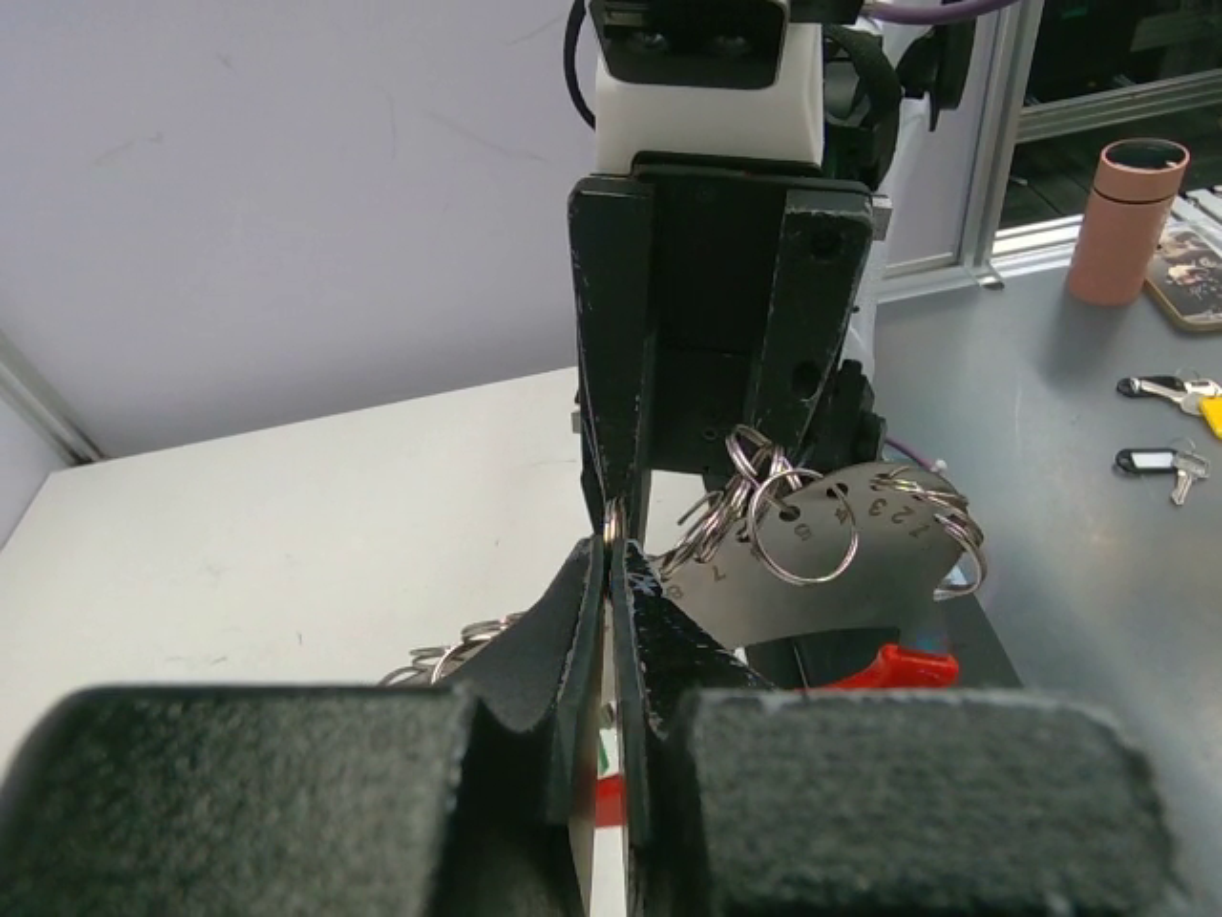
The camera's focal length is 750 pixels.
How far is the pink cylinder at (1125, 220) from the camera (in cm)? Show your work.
Real span ≈ 6.3 cm
Edge pixels: (1087, 208), (1159, 232)
Span in pixels = √((1159 - 1087)² + (232 - 208)²) = 76 px
Distance from the camera = focal length × real span / span in pixels = 750 × 6.3 / 76 = 62.2 cm
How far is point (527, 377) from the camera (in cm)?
78.4
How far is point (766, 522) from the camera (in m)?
0.18
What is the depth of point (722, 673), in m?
0.08
